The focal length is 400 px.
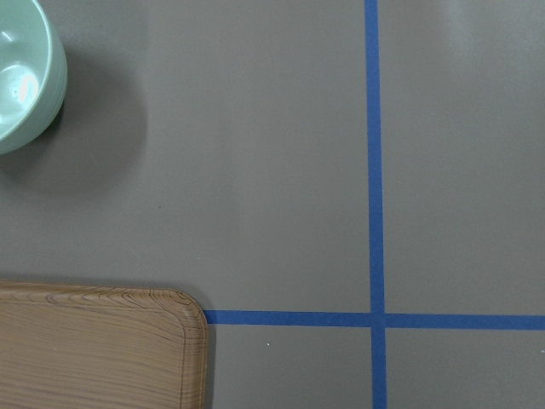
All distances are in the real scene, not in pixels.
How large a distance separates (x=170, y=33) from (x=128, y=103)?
66mm

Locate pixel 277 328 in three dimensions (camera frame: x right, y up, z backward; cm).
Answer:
(0.3, -8.8, -28.5)

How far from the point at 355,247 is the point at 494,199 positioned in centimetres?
10.5

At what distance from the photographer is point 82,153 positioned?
0.314 metres

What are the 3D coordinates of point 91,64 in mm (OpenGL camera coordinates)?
(-148, 116, -322)

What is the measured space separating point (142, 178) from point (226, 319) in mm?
126

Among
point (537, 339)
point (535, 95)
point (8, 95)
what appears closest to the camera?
point (537, 339)

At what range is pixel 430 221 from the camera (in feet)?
0.939

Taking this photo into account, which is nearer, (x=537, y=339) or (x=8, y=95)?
(x=537, y=339)

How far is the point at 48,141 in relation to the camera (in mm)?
317

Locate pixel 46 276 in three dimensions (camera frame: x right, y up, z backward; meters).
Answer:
(-0.173, -0.053, -0.303)

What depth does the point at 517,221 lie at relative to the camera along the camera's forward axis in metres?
0.282

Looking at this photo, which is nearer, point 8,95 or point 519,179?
point 519,179

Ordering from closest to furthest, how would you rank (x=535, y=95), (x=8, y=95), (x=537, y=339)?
(x=537, y=339) < (x=535, y=95) < (x=8, y=95)

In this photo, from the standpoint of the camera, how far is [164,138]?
310 millimetres

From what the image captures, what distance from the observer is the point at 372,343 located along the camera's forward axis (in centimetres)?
27.9

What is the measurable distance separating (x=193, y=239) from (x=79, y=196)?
98mm

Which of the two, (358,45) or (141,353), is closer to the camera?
(141,353)

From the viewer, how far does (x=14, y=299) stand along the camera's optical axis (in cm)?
29.1

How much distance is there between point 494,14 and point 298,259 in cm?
24.0

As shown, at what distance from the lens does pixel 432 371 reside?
0.899 ft

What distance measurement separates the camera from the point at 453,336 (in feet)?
0.905

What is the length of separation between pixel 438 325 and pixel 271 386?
0.125 metres
